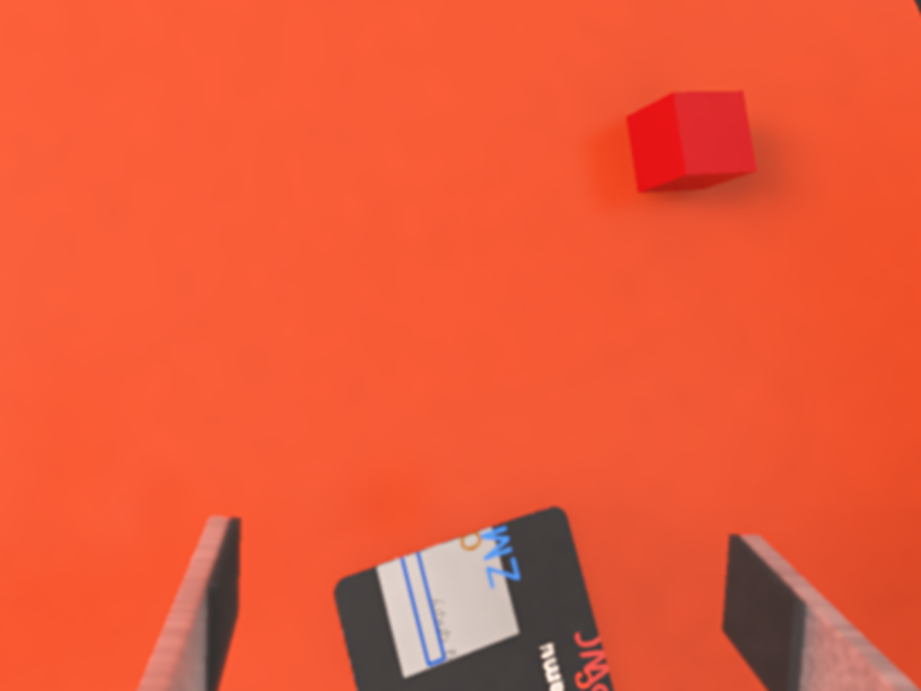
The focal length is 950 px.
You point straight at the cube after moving 6 cm right and 6 cm up.
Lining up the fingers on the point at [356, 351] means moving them 2 cm left and 2 cm up.
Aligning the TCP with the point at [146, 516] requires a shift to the left.
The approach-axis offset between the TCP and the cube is 8 cm.
